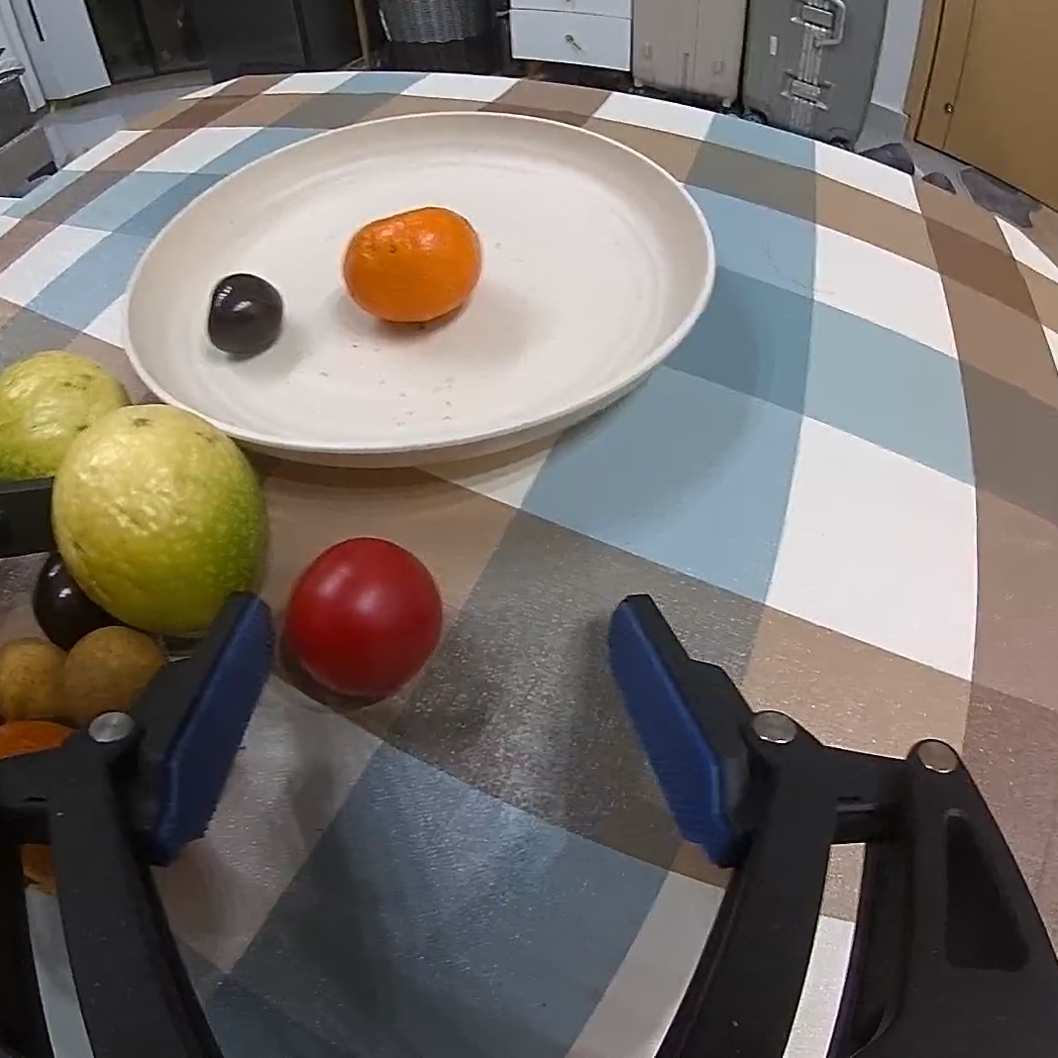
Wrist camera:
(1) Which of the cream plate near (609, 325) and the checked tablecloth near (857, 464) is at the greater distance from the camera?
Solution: Looks like the cream plate.
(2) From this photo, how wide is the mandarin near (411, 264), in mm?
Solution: I'd say 42 mm.
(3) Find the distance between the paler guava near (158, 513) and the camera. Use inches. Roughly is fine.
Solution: I'd say 4 in.
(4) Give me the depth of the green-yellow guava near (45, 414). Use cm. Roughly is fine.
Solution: It's 13 cm away.
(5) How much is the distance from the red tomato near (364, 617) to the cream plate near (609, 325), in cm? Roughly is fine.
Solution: It's about 12 cm.
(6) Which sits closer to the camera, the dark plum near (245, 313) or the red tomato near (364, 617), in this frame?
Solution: Pretty sure it's the red tomato.
